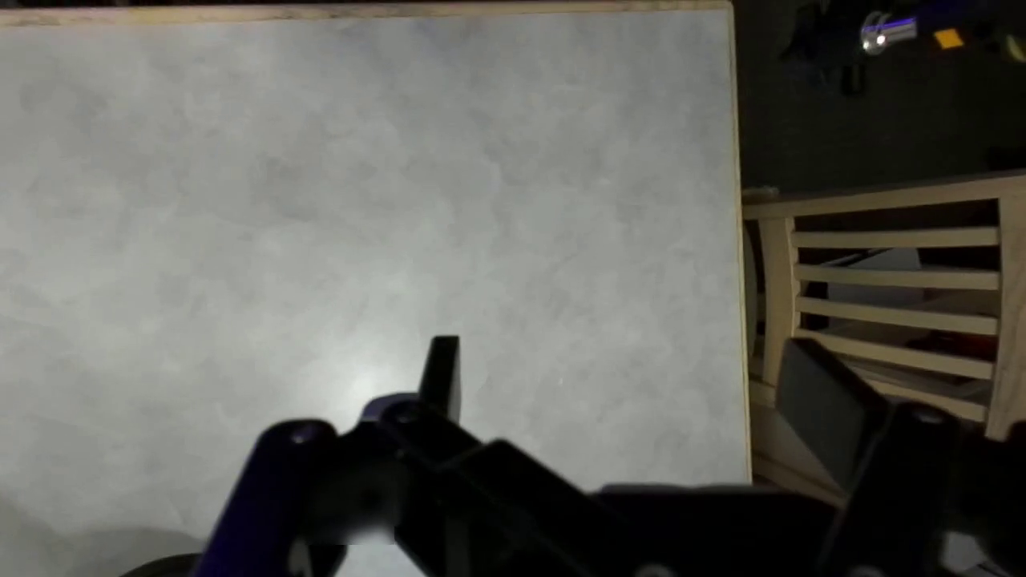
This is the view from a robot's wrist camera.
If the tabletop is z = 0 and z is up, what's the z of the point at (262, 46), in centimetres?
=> Its height is 0 cm.
